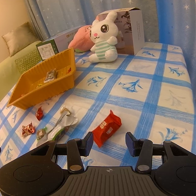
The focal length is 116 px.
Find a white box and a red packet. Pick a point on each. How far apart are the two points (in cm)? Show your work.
White box: at (133, 31), depth ~ 34.5 cm
Red packet: at (107, 129), depth ~ 19.9 cm
Difference across the image ~ 32.3 cm
Depth difference = 34.5 - 19.9 = 14.6 cm
Total distance = sqrt(difference across the image**2 + depth difference**2) = sqrt(32.3**2 + 14.6**2) = 35.4 cm
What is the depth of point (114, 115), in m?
0.21
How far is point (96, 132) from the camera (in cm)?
20.6
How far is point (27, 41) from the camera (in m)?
1.05
